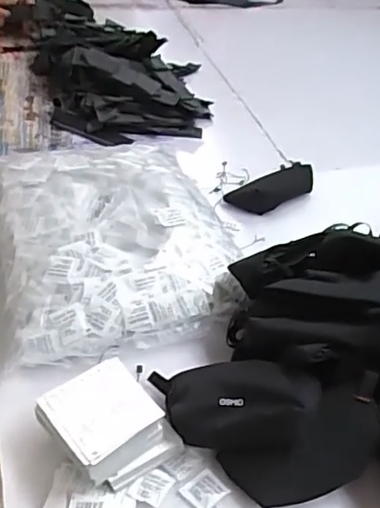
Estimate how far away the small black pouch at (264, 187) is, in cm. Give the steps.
Edge pixels: (229, 204), (311, 165)
True size ≈ 17.4 cm
Size in the image = sqrt((311 - 229)^2 + (204 - 165)^2) = 91 px
Focal length ≈ 570 px
Depth = focal length * true size / size in the image = 570 * 17.4 / 91 = 109.0 cm
